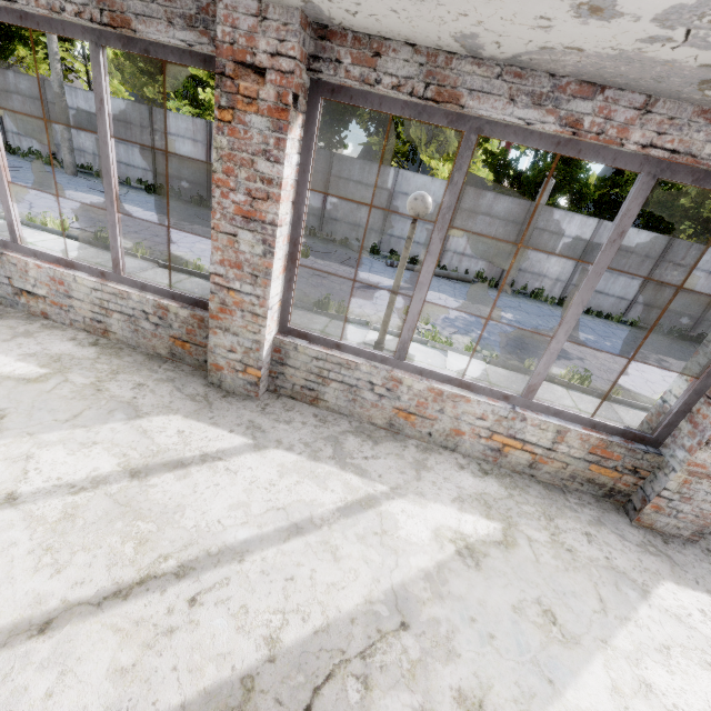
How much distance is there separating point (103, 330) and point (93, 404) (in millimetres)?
1266

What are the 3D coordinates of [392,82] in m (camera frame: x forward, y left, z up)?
(2.54, -0.27, 1.95)

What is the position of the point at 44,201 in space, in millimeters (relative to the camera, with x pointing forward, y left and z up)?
(12617, 11020, 5461)

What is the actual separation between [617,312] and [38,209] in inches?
910

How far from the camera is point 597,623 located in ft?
8.25

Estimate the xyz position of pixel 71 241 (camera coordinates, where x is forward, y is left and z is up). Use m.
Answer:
(9.88, 7.88, 3.16)

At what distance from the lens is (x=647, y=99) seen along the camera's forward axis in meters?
2.29

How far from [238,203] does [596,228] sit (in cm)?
1701

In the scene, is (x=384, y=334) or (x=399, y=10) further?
(x=384, y=334)

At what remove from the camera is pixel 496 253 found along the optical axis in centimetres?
1642

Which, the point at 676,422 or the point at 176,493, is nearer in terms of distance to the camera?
the point at 176,493

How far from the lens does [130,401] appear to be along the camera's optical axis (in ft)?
11.1

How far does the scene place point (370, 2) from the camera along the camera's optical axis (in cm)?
198

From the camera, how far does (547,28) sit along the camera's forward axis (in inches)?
69.6

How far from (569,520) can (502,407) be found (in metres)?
1.19

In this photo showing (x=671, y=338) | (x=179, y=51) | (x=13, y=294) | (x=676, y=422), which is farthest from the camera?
(x=671, y=338)

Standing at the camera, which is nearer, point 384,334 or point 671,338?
point 384,334

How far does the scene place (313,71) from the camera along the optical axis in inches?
103

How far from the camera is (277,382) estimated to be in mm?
3908

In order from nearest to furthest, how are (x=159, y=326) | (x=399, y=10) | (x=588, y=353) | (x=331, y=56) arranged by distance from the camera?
(x=399, y=10), (x=331, y=56), (x=159, y=326), (x=588, y=353)

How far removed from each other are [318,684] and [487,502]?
2011mm

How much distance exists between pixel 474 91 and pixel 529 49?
1.45 feet

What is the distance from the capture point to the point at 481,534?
2.95m
